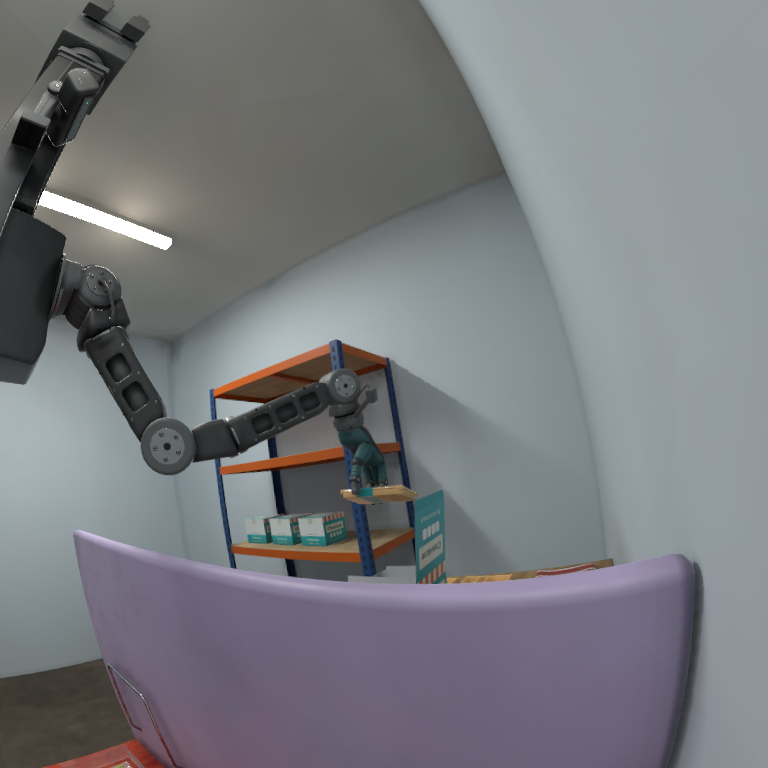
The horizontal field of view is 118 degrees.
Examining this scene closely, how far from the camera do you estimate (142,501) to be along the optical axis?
2452 millimetres

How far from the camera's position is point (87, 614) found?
5.595 feet

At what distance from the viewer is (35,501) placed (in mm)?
1668

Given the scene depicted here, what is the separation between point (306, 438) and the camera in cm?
209.9

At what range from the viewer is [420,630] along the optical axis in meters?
0.17

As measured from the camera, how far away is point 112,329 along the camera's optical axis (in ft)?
1.73

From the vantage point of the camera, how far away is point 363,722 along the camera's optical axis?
17.9 centimetres

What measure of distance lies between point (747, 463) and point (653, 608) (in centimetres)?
9.4

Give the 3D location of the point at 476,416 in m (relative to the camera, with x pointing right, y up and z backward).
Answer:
(0.415, -0.146, -1.630)

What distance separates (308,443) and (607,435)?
175.0 centimetres

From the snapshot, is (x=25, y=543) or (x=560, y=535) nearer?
(x=560, y=535)

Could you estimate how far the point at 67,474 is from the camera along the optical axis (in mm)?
1950

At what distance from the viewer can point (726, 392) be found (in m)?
0.08

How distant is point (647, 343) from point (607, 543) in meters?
1.25

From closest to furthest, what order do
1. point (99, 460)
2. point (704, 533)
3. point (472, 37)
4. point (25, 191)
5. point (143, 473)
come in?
point (704, 533)
point (472, 37)
point (25, 191)
point (99, 460)
point (143, 473)

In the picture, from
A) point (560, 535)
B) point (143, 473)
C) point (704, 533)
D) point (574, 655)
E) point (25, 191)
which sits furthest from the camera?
point (143, 473)

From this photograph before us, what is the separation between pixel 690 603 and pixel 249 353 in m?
2.58

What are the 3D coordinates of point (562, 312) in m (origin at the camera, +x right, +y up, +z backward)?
(0.629, 0.252, -1.193)

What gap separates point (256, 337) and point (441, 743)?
2500mm

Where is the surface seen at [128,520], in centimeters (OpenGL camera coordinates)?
(-199.0, -106.3, -229.1)

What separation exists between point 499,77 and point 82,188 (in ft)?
5.97

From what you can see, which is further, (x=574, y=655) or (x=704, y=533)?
(x=574, y=655)

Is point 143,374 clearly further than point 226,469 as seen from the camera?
No
